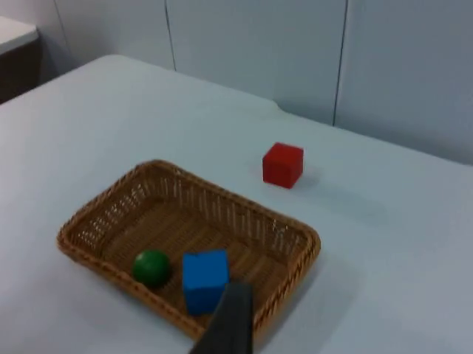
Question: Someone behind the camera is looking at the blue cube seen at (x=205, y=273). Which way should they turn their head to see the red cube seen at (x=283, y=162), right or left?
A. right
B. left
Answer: A

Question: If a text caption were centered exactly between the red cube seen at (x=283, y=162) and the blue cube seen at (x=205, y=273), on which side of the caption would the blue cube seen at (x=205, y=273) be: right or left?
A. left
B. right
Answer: A

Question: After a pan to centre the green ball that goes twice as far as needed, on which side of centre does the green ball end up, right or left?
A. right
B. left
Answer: A

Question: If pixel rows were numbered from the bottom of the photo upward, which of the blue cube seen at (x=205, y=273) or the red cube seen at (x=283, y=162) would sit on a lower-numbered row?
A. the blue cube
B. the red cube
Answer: A

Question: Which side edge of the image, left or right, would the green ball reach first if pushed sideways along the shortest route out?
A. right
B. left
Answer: B

